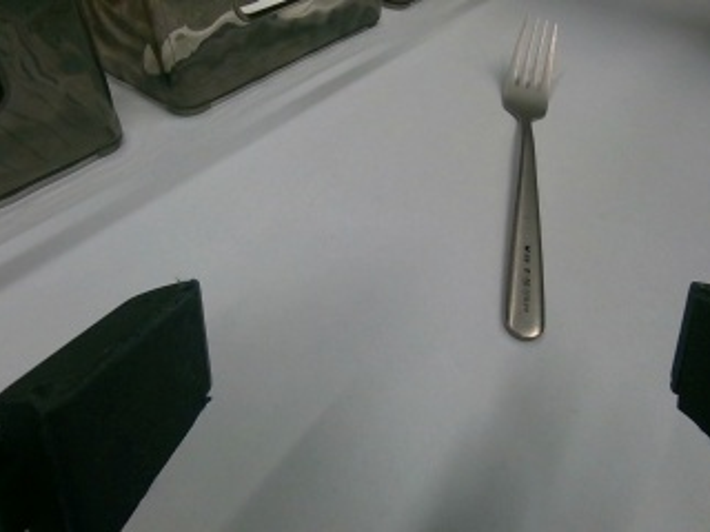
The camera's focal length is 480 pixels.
Camera-to-surface at (318, 136) range? Measure in inches.
8.3

Of the surface at (511, 98) and the surface at (262, 242), which one is farther from the camera?
surface at (511, 98)

Which is farther away in this picture, the surface at (214, 435) or the surface at (342, 231)?
surface at (342, 231)

Depth estimate for the surface at (262, 404), please. Measure in inches.
5.2

how far away is the surface at (307, 27) from the camera in this shot
Measure in inches.
9.5

How distant is the surface at (214, 435) from the surface at (307, 27)? Measure in inches.
7.8

